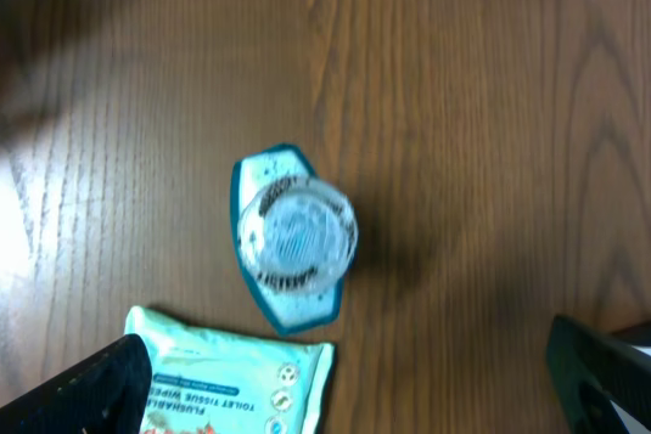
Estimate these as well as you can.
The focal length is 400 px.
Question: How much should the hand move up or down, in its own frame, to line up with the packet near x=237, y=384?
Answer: down: 12.2 centimetres

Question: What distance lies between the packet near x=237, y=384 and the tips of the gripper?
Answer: around 17.0 centimetres

